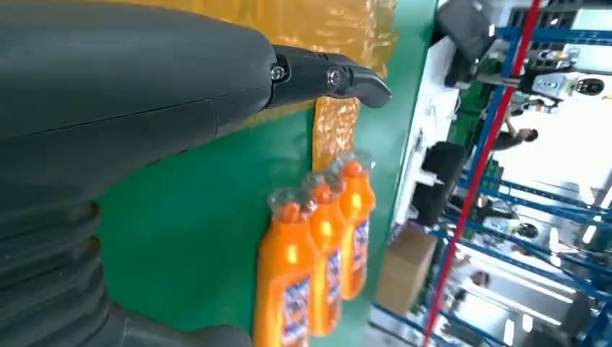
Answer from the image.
| the spot at pixel [330, 45] camera depth | 40.1 centimeters. |
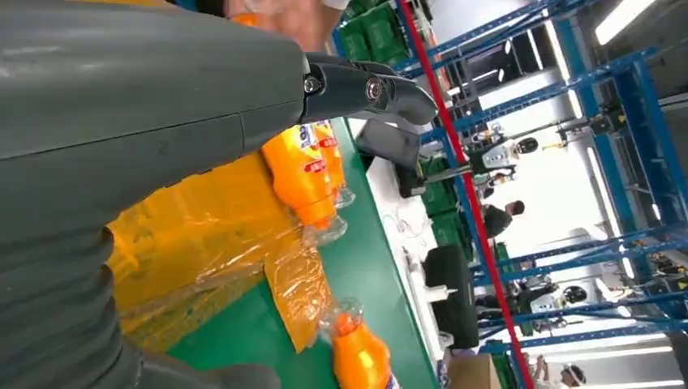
| the spot at pixel [320, 168] camera depth | 44.1 centimeters. |
